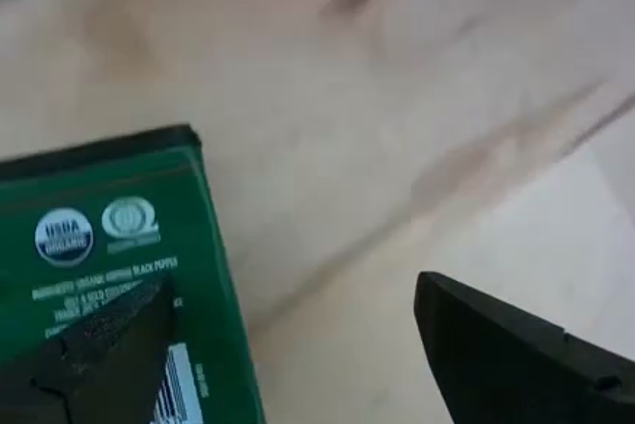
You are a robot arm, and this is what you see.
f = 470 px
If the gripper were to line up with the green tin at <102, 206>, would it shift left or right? left
